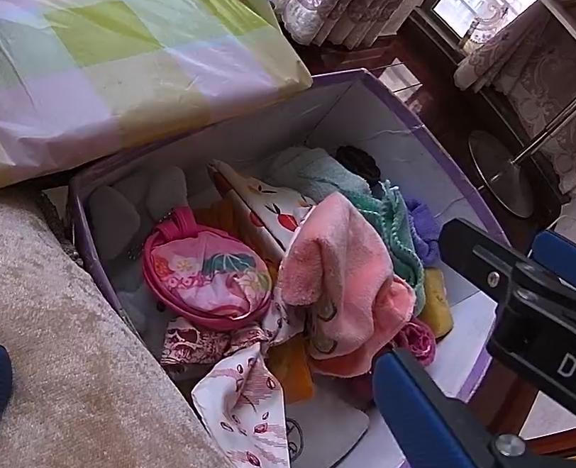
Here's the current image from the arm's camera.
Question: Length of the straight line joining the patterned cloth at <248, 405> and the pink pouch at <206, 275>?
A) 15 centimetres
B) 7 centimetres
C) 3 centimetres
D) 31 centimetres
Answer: B

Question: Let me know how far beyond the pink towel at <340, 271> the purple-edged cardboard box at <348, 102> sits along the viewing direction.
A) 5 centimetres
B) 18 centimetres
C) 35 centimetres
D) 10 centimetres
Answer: B

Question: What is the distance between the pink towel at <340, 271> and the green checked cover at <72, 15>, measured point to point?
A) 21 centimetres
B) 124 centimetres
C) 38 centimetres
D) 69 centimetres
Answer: A

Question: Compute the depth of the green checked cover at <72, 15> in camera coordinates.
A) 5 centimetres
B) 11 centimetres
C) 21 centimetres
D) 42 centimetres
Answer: C

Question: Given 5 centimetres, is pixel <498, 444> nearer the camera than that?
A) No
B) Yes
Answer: A

